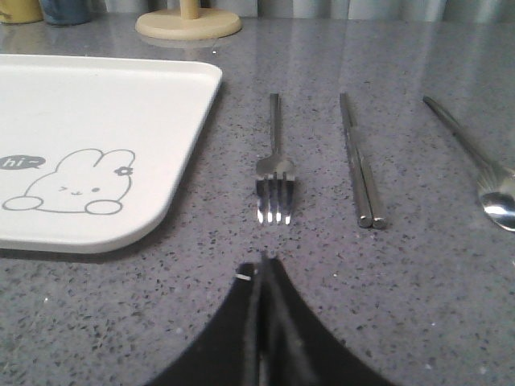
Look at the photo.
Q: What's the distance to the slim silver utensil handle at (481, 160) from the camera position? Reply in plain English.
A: The slim silver utensil handle at (481, 160) sits about 27.3 cm away.
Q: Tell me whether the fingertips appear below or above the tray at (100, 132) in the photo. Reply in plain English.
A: The fingertips appear below the tray at (100, 132) in the photo.
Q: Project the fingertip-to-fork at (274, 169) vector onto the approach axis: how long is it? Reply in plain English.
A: 13.3 cm more.
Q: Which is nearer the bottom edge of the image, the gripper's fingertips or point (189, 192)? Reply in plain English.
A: The gripper's fingertips are closer to the bottom edge than point (189, 192).
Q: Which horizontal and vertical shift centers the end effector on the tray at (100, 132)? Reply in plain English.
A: Jog 12.0 cm left and 0.2 cm up.
